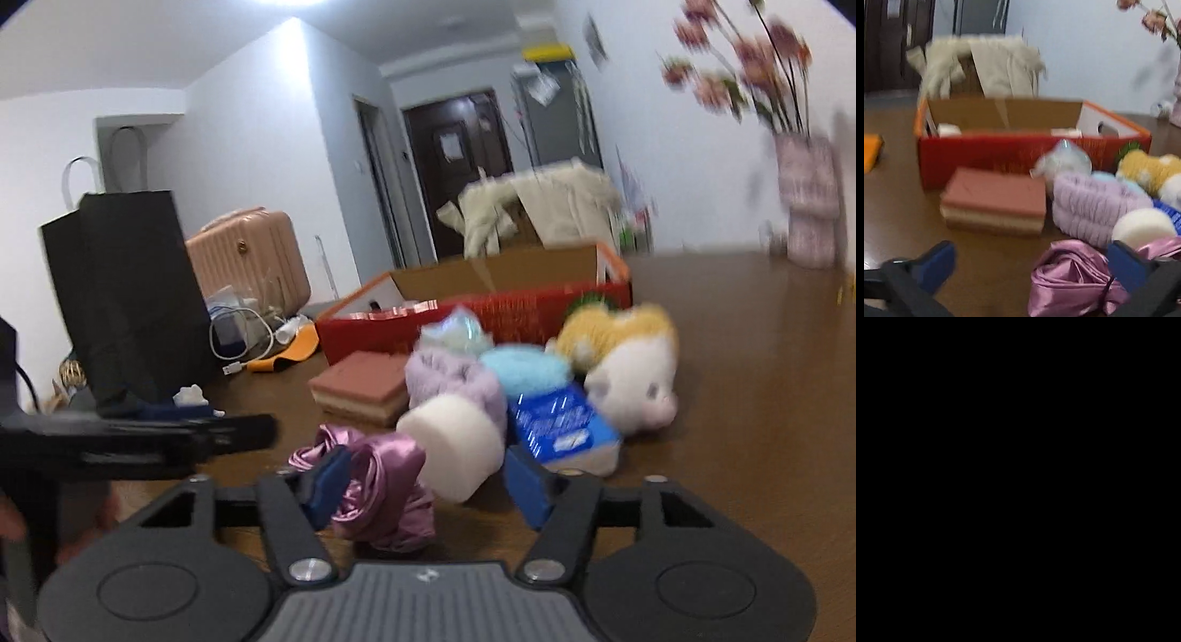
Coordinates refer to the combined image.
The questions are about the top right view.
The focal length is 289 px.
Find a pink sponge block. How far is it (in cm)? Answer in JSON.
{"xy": [995, 200], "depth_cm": 26.8}
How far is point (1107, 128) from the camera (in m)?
0.51
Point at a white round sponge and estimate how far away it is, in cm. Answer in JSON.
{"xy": [1143, 223], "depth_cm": 21.7}
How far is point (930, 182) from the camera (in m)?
0.32
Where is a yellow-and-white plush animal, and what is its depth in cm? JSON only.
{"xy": [1168, 179], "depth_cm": 33.4}
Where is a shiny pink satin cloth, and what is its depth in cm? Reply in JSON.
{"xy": [1068, 282], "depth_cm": 18.2}
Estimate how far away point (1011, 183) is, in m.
0.30
